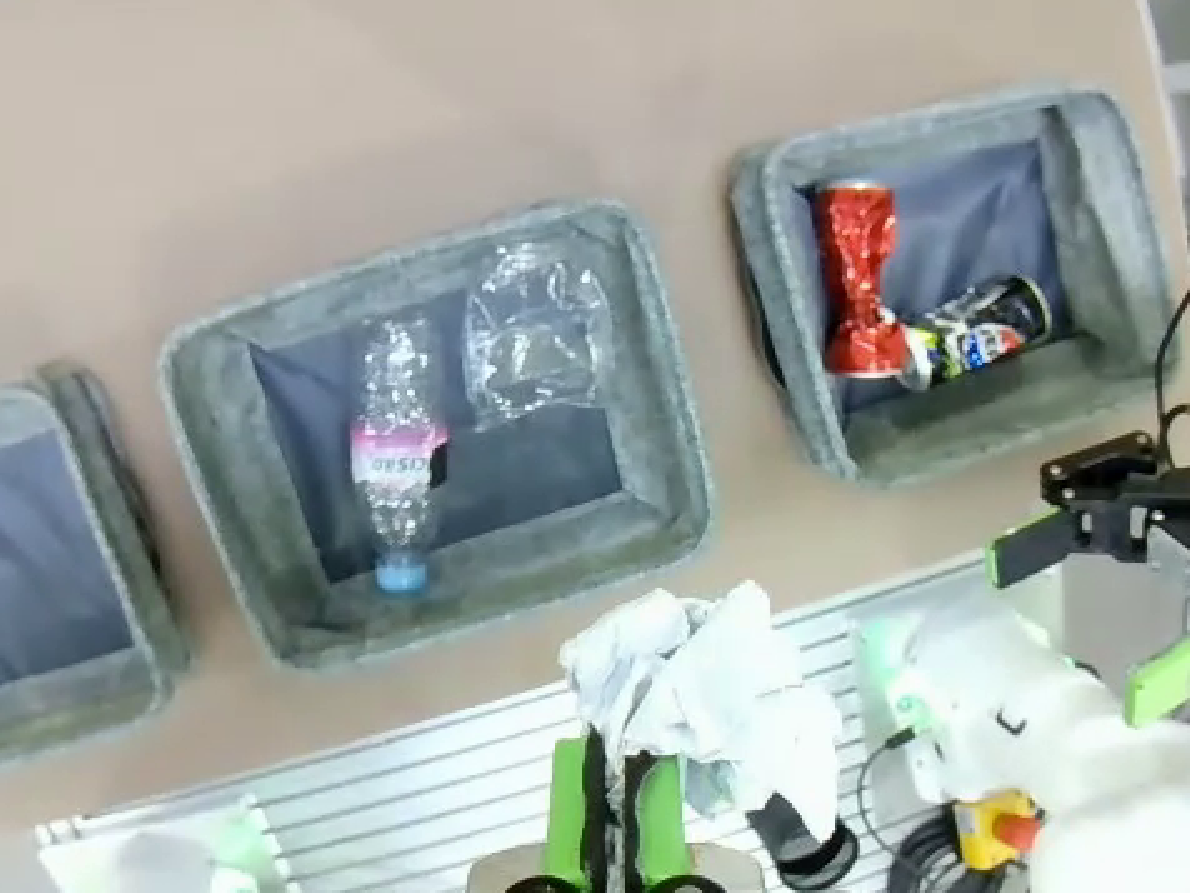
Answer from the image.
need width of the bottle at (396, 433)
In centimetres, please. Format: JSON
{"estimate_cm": 4.6}
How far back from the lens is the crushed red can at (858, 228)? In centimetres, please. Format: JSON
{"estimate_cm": 52.0}
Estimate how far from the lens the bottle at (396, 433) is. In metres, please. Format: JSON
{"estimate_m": 0.520}
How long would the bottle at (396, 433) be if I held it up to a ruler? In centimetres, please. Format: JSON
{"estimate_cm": 16.7}
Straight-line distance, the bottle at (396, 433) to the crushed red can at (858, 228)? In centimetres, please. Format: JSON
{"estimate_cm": 31.1}
